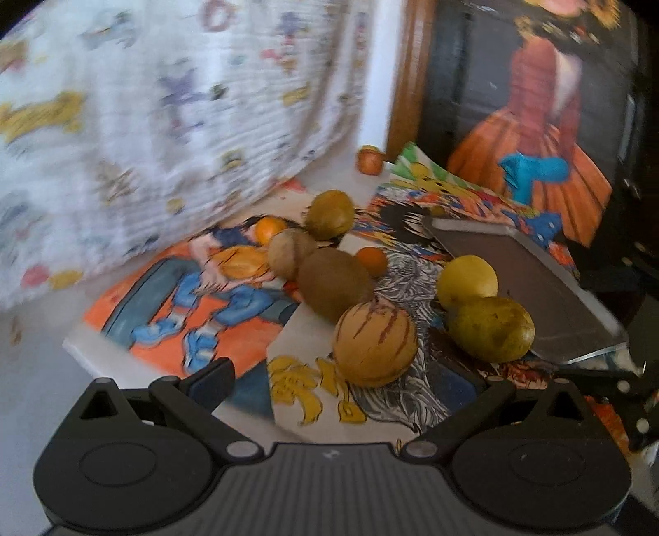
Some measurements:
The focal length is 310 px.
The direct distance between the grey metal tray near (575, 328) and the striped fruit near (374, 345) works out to 27.1 cm.
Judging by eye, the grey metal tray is 26.1 cm from the camera.
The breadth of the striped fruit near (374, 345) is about 5.2 cm.
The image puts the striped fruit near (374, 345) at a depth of 16.4 cm.
